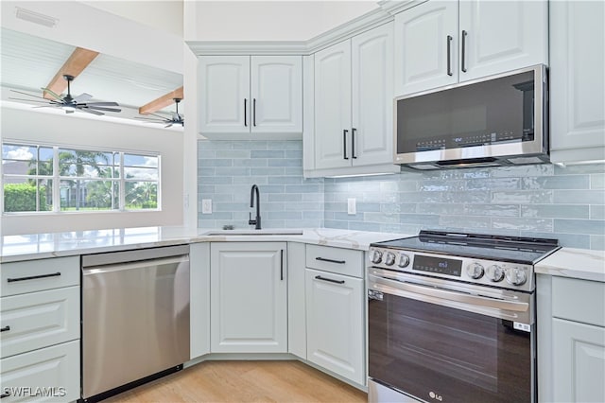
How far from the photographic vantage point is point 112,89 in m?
5.99

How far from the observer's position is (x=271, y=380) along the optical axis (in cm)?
224

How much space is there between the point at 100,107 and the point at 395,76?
479cm

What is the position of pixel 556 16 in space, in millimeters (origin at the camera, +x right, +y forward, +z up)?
(1132, 1577, 824)

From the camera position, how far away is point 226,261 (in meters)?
2.40

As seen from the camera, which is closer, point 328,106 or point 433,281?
point 433,281

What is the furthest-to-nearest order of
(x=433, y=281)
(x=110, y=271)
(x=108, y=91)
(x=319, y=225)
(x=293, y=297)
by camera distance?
1. (x=108, y=91)
2. (x=319, y=225)
3. (x=293, y=297)
4. (x=110, y=271)
5. (x=433, y=281)

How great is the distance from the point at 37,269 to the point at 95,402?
0.84 metres

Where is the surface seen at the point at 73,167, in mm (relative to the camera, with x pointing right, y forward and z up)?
(-4413, 6809, 646)

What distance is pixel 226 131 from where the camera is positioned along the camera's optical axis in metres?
2.69

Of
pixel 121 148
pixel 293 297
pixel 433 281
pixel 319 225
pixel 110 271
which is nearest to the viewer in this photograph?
pixel 433 281

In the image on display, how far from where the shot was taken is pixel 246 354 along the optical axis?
2498 millimetres

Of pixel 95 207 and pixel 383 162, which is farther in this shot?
pixel 95 207

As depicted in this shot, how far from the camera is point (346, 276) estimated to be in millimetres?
2066

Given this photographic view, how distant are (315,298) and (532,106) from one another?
5.12 ft

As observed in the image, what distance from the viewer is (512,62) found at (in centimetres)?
167

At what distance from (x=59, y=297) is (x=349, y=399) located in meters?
1.65

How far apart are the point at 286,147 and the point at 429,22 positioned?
1.40m

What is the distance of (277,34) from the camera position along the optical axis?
10.1 feet

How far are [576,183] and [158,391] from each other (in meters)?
2.57

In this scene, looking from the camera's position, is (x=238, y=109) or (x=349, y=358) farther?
(x=238, y=109)

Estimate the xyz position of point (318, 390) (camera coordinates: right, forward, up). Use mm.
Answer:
(94, 2137, -1139)

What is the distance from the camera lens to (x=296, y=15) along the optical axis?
3057 mm
